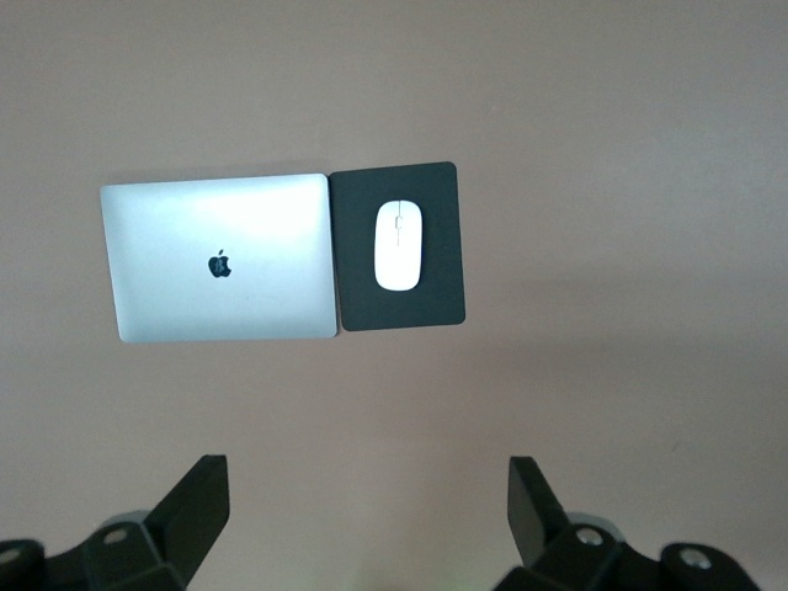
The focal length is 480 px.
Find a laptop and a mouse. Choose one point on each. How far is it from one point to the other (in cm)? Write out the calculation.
Laptop: pixel (221, 255), depth ≈ 62.3 cm
Mouse: pixel (398, 245), depth ≈ 59.8 cm
Difference across the image ≈ 23.2 cm
Depth difference = 62.3 - 59.8 = 2.5 cm
Distance = √(difference across the image² + depth difference²) = √(23.2² + 2.5²) = 23.3 cm
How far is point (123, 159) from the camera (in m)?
0.621
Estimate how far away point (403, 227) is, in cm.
59.7
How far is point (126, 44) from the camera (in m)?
0.599
